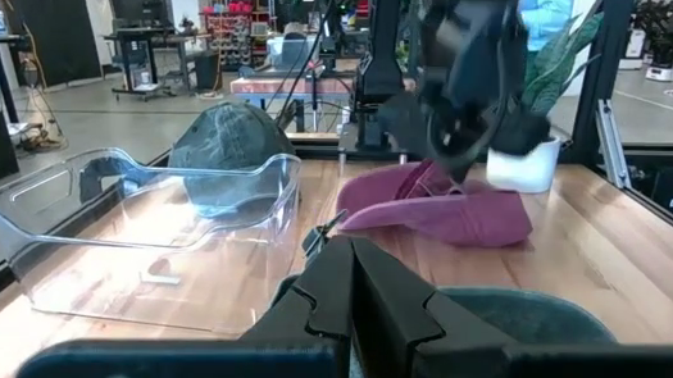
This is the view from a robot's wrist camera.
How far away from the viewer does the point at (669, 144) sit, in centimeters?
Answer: approx. 82.8 centimeters
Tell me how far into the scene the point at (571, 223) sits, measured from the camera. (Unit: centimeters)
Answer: approx. 55.1 centimeters
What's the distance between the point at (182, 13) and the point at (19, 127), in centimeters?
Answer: approx. 206.9 centimeters
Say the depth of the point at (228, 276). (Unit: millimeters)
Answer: approx. 404 millimeters
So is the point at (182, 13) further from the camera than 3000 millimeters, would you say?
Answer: yep
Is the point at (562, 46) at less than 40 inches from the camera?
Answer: yep
